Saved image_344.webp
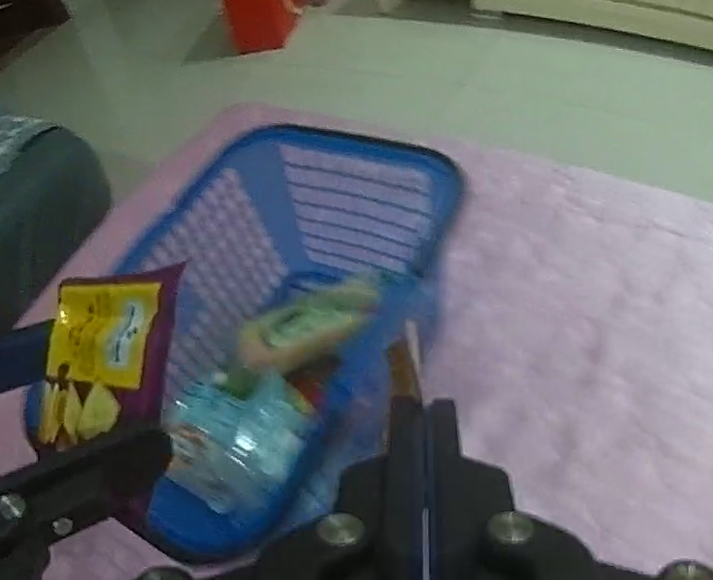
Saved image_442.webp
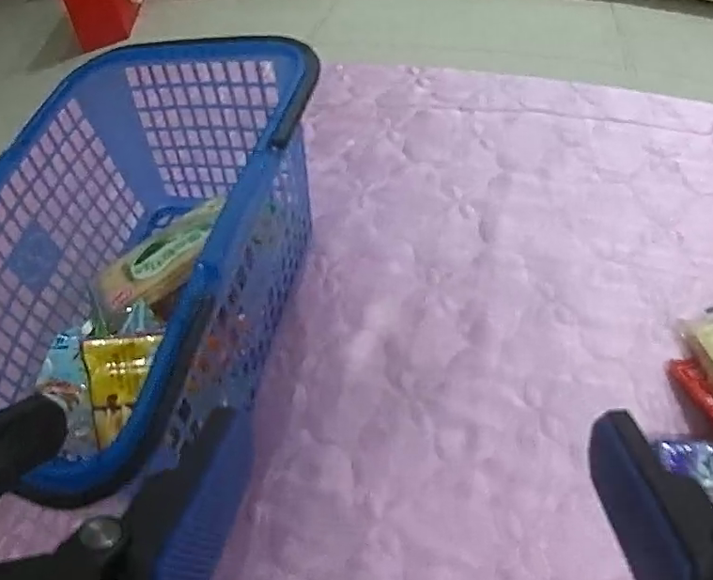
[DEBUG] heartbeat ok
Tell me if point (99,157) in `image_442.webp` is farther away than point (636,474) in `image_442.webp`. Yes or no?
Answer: yes
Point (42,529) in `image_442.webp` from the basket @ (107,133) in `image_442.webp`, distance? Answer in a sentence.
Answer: I'd say 0.258 m.
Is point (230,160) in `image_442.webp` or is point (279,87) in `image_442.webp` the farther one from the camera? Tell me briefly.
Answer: Point (230,160) in `image_442.webp`, I'd say.
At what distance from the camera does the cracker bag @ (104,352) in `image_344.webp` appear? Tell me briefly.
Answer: Somewhere near 0.153 m.
